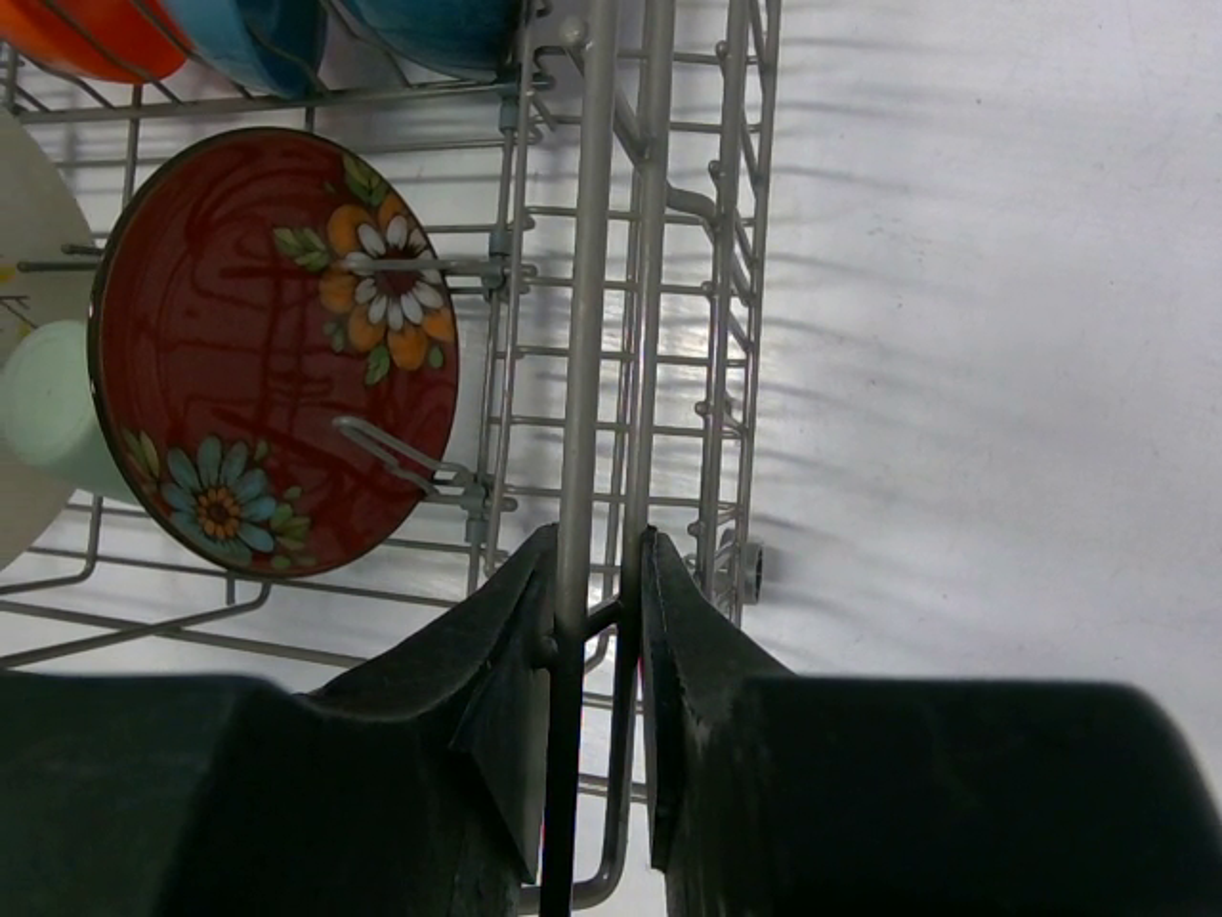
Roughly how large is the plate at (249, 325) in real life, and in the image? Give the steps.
True size ≈ 15.0 cm
Edge pixels: (273, 128), (273, 575)
Size in pixels = 575 − 128 = 447 px
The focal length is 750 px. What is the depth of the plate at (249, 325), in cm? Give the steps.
Depth = focal length × true size ÷ size in pixels = 750 × 15.0 ÷ 447 = 25.2 cm
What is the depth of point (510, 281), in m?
0.333
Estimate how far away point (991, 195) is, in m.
0.318
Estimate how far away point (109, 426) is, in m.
0.211
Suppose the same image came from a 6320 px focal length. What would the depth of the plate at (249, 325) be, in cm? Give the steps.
Depth = focal length × true size ÷ size in pixels = 6320 × 15.0 ÷ 447 = 212.1 cm
